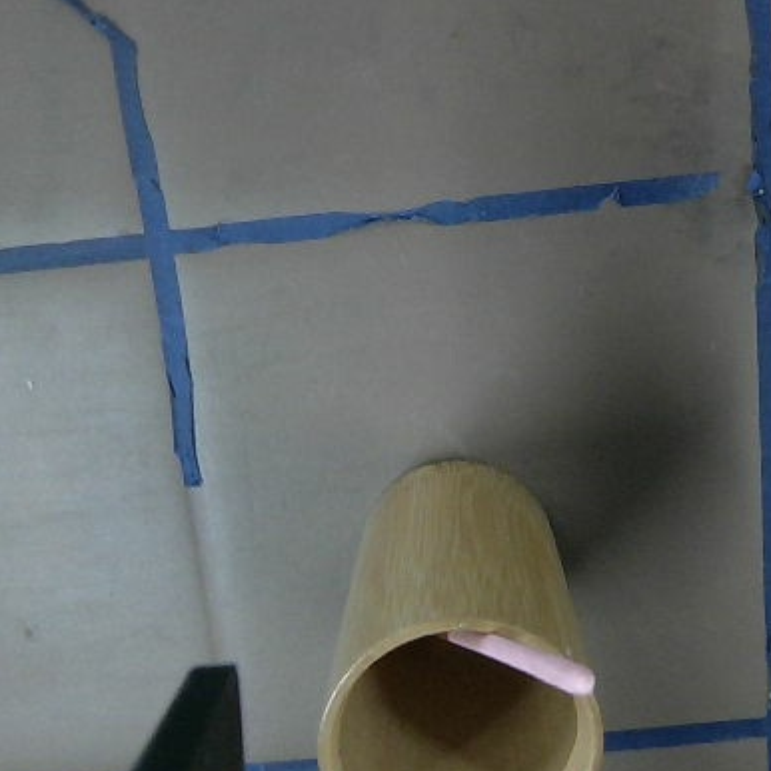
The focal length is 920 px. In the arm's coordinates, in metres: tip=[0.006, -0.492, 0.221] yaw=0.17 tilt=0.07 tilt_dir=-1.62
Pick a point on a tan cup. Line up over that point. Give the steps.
Tan cup: pixel (442, 738)
Where the gripper would land: (488, 407)
Offset right in the picture ≈ -0.020 m
Offset up in the picture ≈ -0.103 m
Picture right, in the arm's axes = (cos(yaw), sin(yaw)) = (cos(0.17), sin(0.17)) = (0.986, 0.169)
Picture up, in the arm's axes = (-sin(yaw), cos(yaw)) = (-0.169, 0.986)
Move = offset right × picture right + offset up × picture up = -0.020 × (0.986, 0.169) + (-0.103) × (-0.169, 0.986) = (-0.002, -0.105) m
Target = tip + move = (0.006, -0.492) + (-0.002, -0.105) = (0.004, -0.597) m
Distance to move = √((-0.002)² + (-0.105)²) = 0.105 m
Lined up before moving (within 0.02 m)? 0.105 ≥ 0.02, so no
